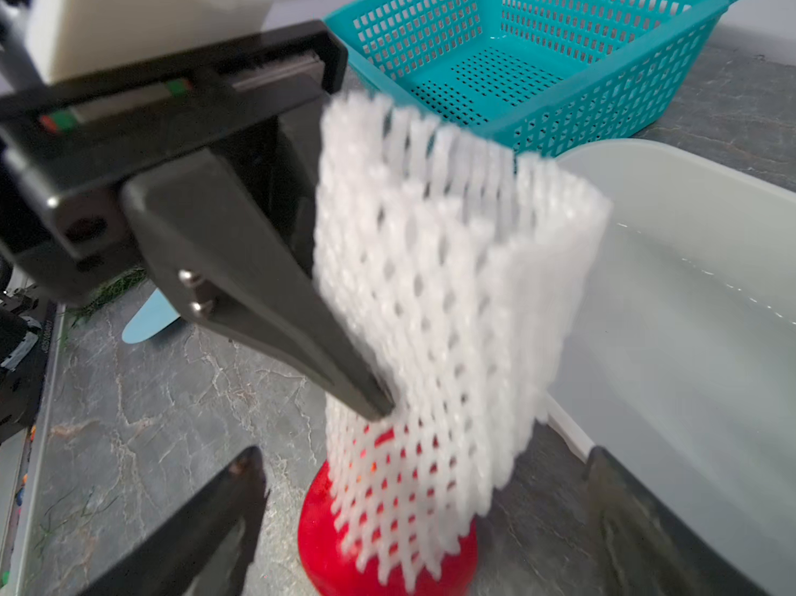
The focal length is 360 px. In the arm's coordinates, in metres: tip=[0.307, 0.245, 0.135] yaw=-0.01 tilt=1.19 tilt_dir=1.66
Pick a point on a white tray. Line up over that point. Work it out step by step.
White tray: pixel (748, 362)
Spot straight below the gripper: (421, 470)
Error right in the image ≈ 0.150 m
Error up in the image ≈ 0.067 m
Image right, in the arm's axes = (cos(yaw), sin(yaw)) = (cos(-0.01), sin(-0.01)) = (1.000, -0.010)
Image up, in the arm's axes = (-sin(yaw), cos(yaw)) = (0.010, 1.000)
Move = error right × image right + error up × image up = 0.150 × (1.000, -0.010) + 0.067 × (0.010, 1.000) = (0.151, 0.066) m
New position = tip + move = (0.307, 0.245) + (0.151, 0.066) = (0.458, 0.311) m
Distance to move = √(0.151² + 0.066²) = 0.165 m
Lined up before the move (within 0.02 m)? 0.165 ≥ 0.02, so no
